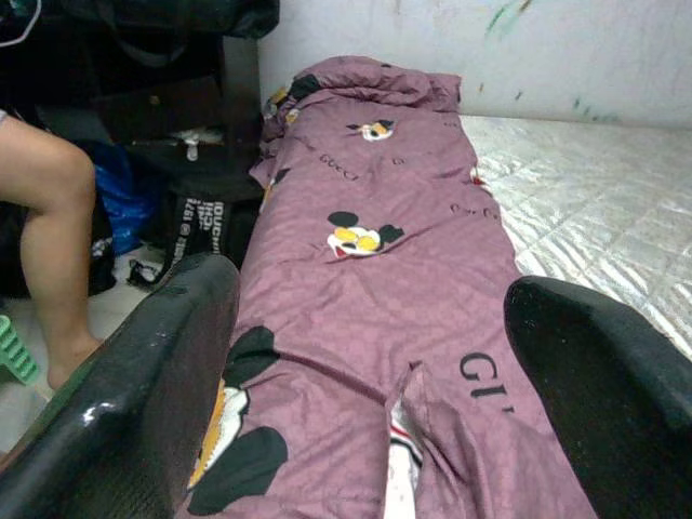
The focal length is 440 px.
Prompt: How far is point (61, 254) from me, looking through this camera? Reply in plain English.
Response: 84.4 cm, roughly.

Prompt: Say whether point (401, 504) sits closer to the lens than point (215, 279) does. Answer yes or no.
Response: No

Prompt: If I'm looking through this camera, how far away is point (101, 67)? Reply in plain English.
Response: About 98.3 cm.

